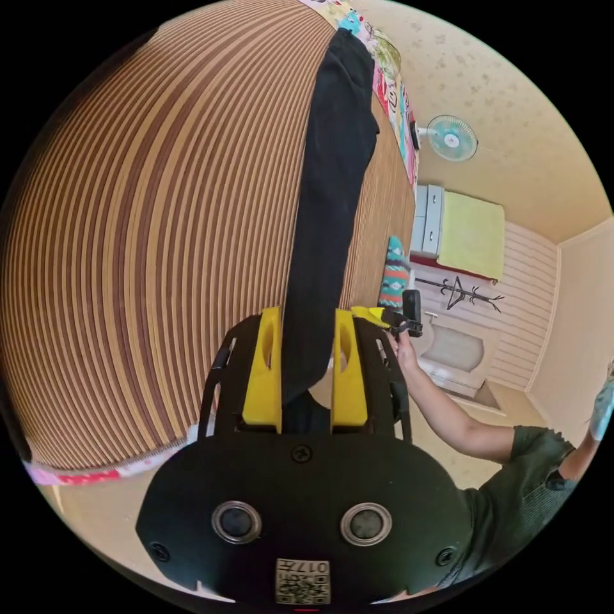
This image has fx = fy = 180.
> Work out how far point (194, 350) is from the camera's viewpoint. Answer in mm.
157 millimetres.
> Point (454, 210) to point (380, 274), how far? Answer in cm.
188.1 centimetres.
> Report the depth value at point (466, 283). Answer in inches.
65.6 inches.
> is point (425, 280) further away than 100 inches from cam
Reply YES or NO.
NO.
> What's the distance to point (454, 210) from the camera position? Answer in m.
1.428 metres.
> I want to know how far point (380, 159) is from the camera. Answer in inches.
14.7 inches.
